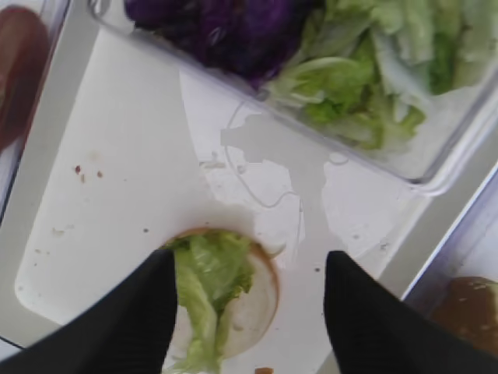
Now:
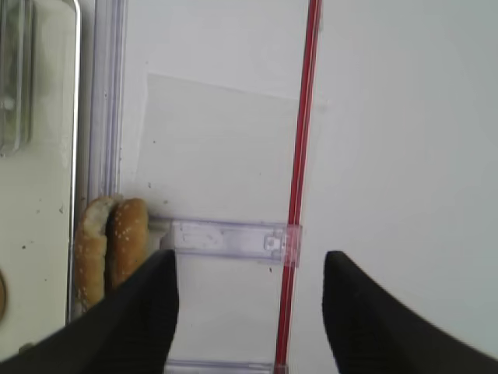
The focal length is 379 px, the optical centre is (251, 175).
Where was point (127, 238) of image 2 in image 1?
out of view
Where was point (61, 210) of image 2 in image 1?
[385, 246]
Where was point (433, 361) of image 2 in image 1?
on the gripper
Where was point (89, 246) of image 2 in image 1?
out of view
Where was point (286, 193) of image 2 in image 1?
out of view
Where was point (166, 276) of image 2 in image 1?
on the gripper
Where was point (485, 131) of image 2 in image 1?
out of view
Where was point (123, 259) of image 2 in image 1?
out of view
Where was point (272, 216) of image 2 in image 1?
out of view
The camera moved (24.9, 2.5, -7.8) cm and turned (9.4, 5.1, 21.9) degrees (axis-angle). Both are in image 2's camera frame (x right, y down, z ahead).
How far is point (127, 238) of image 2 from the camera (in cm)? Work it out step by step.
Same point in image 1: out of view, so can't triangulate
Estimated depth ≈ 26.0 cm
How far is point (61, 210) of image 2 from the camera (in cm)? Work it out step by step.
Same point in image 1: (385, 246)
Lens distortion: small
Without the rotation = (385, 246) rotated by (-9.4, -5.1, -21.9) degrees = (381, 258)
Disparity in x = 381 - 61 = 320 px
Pixels from centre = 381 - 251 = 130 px
Depth = (focal length * move right - pixels from centre * move ahead) / disparity = (379 * 24.9 - 130 * (-7.8)) / 320 = (9437.1 - (-1014)) / 320 = 10451.1 / 320 = 32.7 cm
